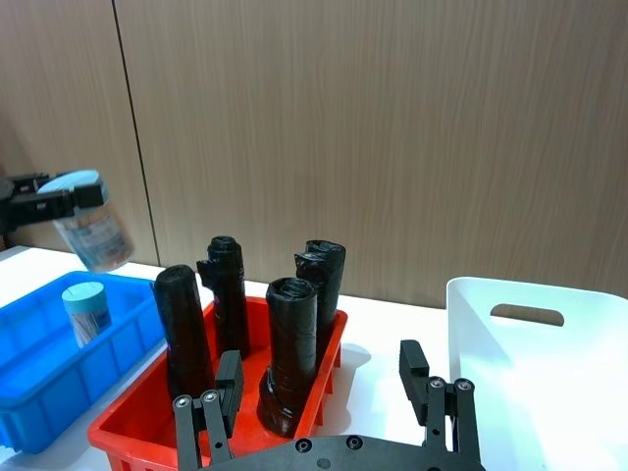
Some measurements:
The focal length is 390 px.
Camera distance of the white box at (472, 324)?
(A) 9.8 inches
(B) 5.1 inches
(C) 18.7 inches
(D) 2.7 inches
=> C
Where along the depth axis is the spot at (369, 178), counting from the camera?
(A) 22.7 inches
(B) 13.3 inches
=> A
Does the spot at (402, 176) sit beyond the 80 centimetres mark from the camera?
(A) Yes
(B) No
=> B
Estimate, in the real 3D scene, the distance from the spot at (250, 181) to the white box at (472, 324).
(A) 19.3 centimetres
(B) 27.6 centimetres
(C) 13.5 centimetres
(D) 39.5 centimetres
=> D
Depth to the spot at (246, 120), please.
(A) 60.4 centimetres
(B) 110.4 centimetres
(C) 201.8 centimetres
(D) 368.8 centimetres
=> A
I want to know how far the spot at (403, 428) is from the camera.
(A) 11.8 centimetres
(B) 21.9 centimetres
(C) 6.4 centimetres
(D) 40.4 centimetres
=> D
